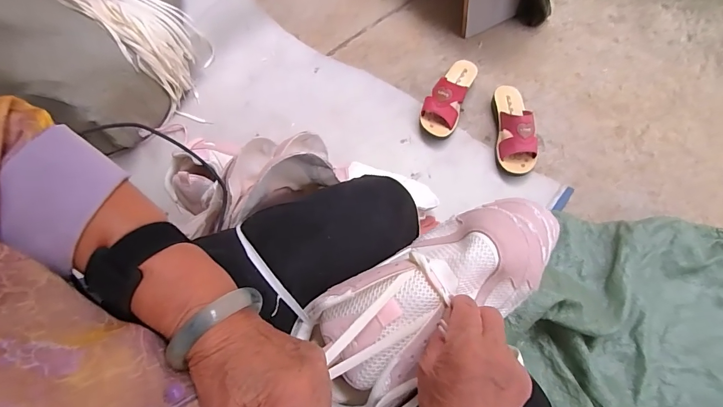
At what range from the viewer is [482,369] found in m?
0.24

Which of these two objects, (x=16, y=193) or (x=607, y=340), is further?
(x=607, y=340)

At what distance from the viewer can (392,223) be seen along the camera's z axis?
35.7 cm

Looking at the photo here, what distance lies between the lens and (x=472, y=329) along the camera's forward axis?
0.26 metres

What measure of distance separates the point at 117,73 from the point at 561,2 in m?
1.12

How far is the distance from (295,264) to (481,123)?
27.07 inches

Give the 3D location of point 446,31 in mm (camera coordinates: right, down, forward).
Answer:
(223, -452, 998)

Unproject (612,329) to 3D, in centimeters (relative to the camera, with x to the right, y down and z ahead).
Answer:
(41.8, 21.0, 63.3)

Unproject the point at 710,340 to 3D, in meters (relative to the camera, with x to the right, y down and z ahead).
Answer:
(0.626, 0.245, 0.682)

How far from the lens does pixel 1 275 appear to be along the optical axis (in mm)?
193

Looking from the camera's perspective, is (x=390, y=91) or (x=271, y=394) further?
(x=390, y=91)

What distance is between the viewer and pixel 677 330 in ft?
2.27

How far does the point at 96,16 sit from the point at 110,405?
0.88m

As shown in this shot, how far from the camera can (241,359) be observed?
21.7cm

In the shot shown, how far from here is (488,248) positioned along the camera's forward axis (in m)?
0.32

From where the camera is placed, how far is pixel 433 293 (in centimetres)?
32.1

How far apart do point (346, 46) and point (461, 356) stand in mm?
917

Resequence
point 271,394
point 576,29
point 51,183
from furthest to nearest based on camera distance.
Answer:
point 576,29 → point 51,183 → point 271,394

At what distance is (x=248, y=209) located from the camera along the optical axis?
41.5 centimetres

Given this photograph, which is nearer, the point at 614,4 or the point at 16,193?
the point at 16,193

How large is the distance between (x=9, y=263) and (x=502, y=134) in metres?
0.82

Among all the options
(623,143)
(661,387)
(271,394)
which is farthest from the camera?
(623,143)

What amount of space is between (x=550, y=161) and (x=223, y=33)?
0.89m
